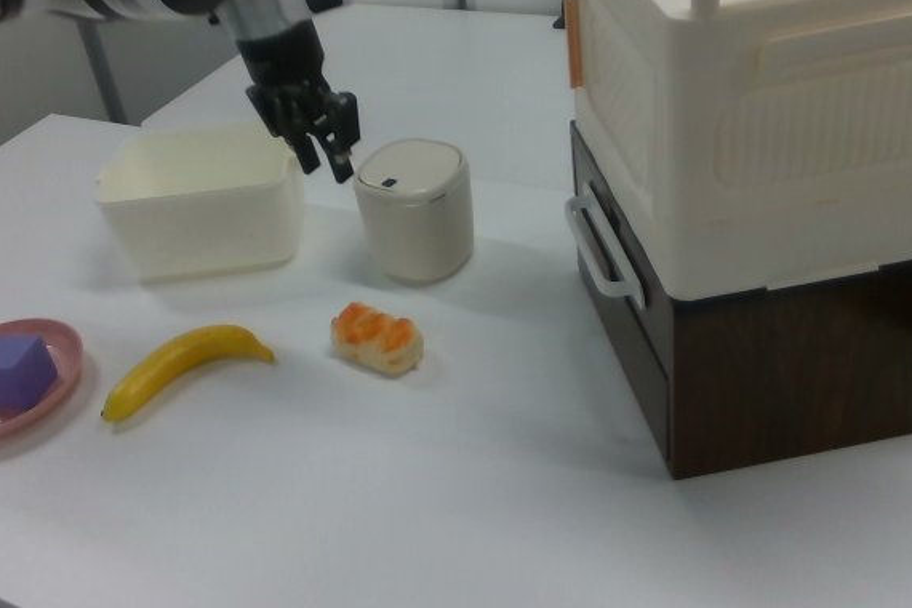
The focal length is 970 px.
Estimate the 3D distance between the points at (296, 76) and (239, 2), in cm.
8.8
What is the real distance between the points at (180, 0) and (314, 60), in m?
0.173
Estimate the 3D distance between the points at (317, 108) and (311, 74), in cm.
3.5
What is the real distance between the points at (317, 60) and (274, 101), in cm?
6.9
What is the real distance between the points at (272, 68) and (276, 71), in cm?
0.4
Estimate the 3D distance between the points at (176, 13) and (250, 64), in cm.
13.5
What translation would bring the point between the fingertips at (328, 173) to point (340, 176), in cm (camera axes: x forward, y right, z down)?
-2.9, 1.4, 0.5
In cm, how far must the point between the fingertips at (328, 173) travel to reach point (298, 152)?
3.8
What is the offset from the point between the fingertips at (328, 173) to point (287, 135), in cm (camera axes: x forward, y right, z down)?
-1.9, -4.0, -3.8
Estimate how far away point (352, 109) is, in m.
0.923
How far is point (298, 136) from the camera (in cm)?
99.9
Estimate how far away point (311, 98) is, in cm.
92.3
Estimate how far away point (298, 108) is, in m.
0.931
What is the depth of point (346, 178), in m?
0.978
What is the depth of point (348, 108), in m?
0.917
